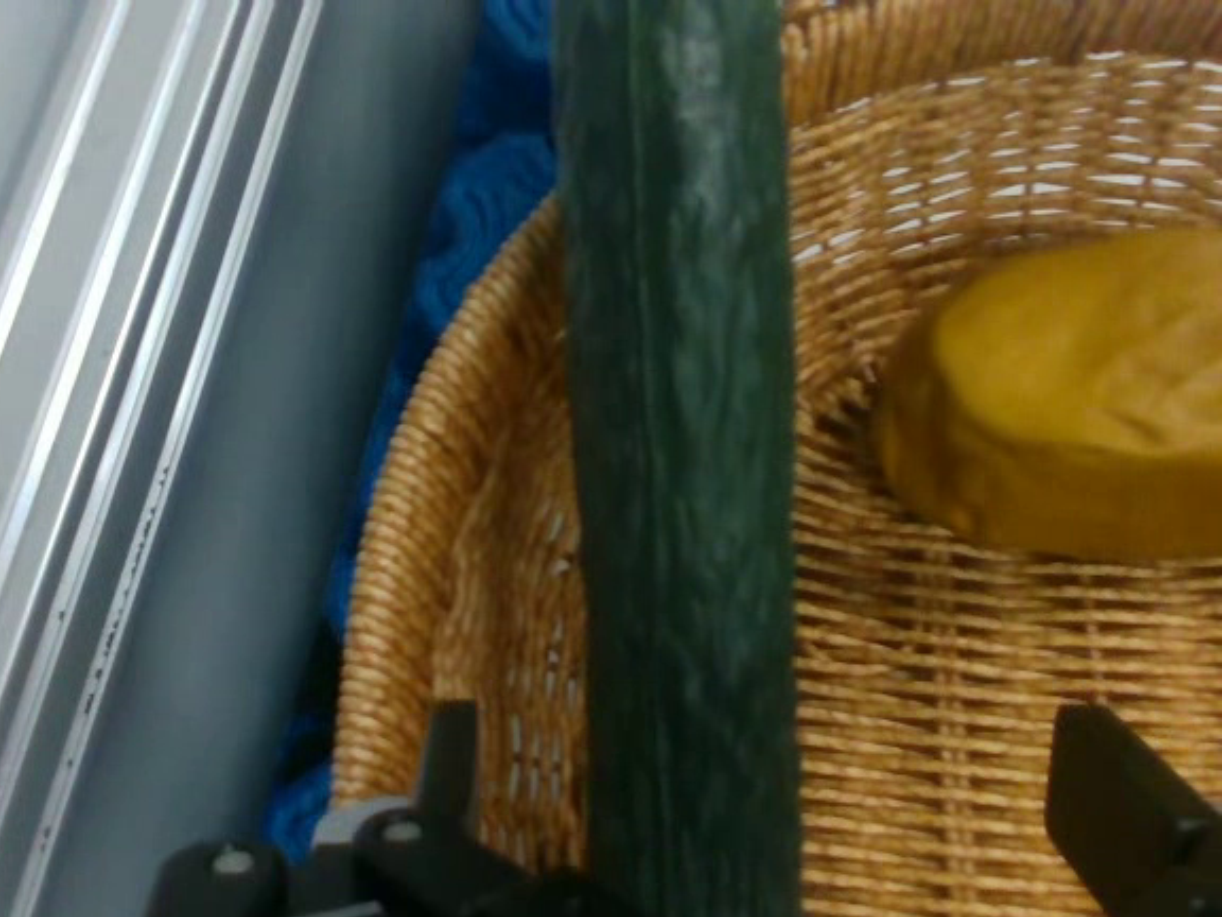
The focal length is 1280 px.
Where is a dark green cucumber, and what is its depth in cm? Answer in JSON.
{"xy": [682, 465], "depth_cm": 20.7}
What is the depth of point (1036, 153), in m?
0.277
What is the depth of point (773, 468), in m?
0.211
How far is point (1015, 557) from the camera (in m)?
0.274
